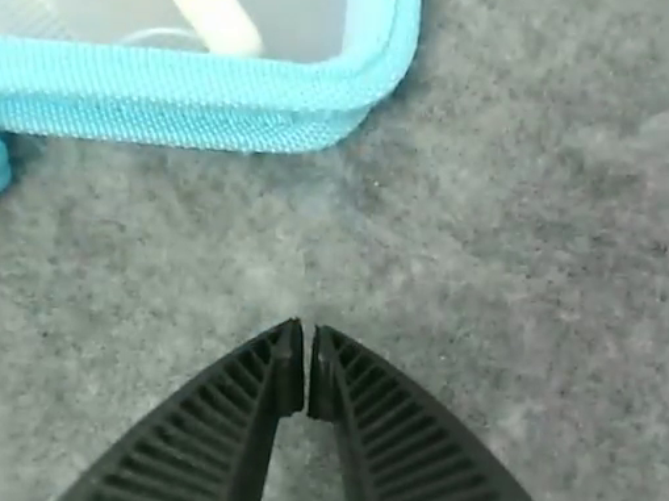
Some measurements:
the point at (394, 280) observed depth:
5.5 inches
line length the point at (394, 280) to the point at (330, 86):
1.9 inches
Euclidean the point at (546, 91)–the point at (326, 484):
4.2 inches
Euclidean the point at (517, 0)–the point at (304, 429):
4.6 inches
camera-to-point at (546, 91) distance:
5.7 inches
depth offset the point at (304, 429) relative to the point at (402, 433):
1.5 inches
